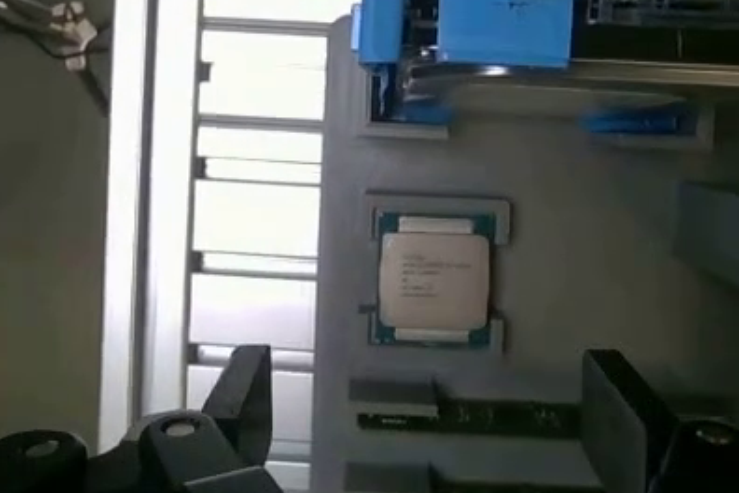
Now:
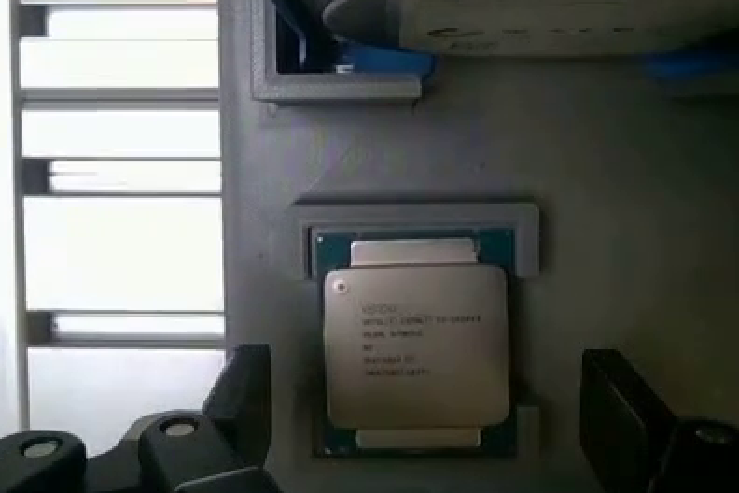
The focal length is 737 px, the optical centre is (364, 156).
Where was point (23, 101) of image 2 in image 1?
[199, 121]
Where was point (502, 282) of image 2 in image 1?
[487, 246]
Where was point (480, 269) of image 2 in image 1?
[473, 238]
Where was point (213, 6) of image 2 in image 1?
[322, 70]
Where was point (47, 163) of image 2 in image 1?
[205, 159]
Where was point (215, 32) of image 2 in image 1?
[323, 86]
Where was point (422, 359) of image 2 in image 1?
[437, 288]
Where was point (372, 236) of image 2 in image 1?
[411, 214]
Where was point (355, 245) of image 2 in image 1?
[401, 219]
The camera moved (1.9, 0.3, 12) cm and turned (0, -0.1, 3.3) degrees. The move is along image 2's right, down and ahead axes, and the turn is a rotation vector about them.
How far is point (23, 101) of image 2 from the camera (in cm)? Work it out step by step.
In image 1: (199, 121)
Lens distortion: small
Corrected for the turn = (199, 121) rotated by (0, 0.1, -3.3) degrees = (199, 131)
Disparity in x = 199 - 23 = 176 px
Pixels from centre = 199 - 364 = -165 px
Depth = (focal length * move right - pixels from centre * move ahead) / disparity = (737 * 1.9 - (-165) * 12) / 176 = (1400.3 - (-1980)) / 176 = 3380.3 / 176 = 19.2 cm
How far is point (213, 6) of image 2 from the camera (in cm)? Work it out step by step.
In image 1: (322, 70)
Lens distortion: small
Corrected for the turn = (322, 70) rotated by (0, 0.1, -3.3) degrees = (318, 73)
Disparity in x = 318 - 213 = 105 px
Pixels from centre = 318 - 364 = -46 px
Depth = (focal length * move right - pixels from centre * move ahead) / disparity = (737 * 1.9 - (-46) * 12) / 105 = (1400.3 - (-552)) / 105 = 1952.3 / 105 = 18.6 cm
